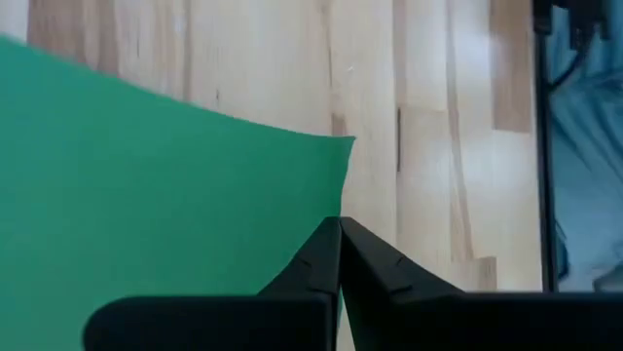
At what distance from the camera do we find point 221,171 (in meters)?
0.149

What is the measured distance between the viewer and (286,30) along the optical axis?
0.544ft

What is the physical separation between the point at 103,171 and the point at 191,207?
0.038 metres

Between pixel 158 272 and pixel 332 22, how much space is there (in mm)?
155

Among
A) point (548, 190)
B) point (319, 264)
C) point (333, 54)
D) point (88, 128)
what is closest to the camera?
point (319, 264)

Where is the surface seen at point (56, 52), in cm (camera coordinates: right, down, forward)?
(-10.4, -5.1, 12.6)

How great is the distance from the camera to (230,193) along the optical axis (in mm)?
150

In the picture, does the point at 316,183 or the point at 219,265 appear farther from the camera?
the point at 316,183

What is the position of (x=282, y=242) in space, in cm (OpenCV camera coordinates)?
(-1.6, 3.2, 15.9)

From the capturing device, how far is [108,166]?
0.131 m

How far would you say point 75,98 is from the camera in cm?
12.8

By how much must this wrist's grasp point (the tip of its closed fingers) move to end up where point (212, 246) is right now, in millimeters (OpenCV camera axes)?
(-57, 12, 37)

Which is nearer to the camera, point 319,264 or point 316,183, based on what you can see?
point 319,264

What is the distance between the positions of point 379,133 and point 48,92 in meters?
0.157

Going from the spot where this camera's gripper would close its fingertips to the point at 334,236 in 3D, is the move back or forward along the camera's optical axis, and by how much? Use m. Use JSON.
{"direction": "back", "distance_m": 0.021}

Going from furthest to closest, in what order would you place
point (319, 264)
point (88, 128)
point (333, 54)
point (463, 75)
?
1. point (463, 75)
2. point (333, 54)
3. point (88, 128)
4. point (319, 264)

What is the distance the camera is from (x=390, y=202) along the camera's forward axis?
18.8 cm

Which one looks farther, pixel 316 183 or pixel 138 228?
pixel 316 183

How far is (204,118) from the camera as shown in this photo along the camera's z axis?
14.7 centimetres

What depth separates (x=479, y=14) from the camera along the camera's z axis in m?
0.221

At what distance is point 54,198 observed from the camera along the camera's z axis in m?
0.123

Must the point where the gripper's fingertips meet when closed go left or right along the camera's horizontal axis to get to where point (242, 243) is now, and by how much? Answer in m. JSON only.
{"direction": "left", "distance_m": 0.044}

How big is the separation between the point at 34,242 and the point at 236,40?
12.1 cm

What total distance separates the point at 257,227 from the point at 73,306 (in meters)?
0.079

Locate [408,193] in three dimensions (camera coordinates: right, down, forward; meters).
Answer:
(0.058, 0.009, 0.193)

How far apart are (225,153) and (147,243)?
0.170ft

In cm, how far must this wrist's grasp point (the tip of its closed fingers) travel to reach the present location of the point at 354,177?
7.3
